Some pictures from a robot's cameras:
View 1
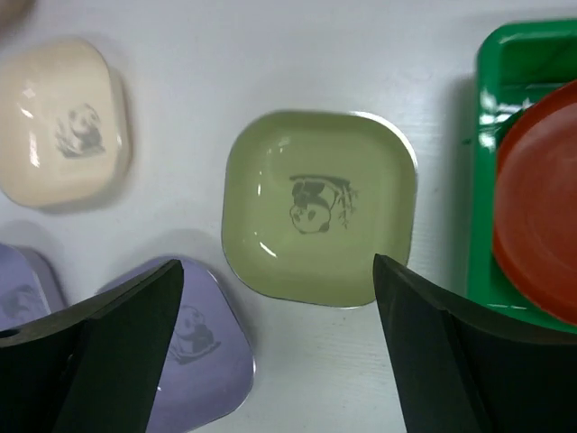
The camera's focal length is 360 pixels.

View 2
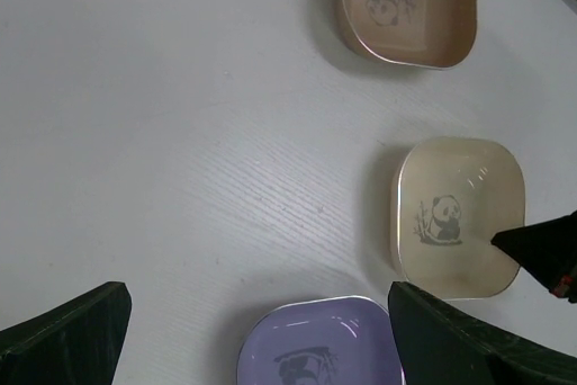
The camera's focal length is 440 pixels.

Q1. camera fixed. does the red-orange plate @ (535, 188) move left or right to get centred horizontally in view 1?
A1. left

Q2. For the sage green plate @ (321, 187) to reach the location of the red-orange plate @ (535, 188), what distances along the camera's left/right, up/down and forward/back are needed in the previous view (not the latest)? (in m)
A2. right 0.152 meters, then down 0.005 meters, then back 0.041 meters

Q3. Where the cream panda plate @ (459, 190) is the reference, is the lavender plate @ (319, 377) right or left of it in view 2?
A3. left

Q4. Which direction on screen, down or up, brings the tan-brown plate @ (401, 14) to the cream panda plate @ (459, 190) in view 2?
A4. down

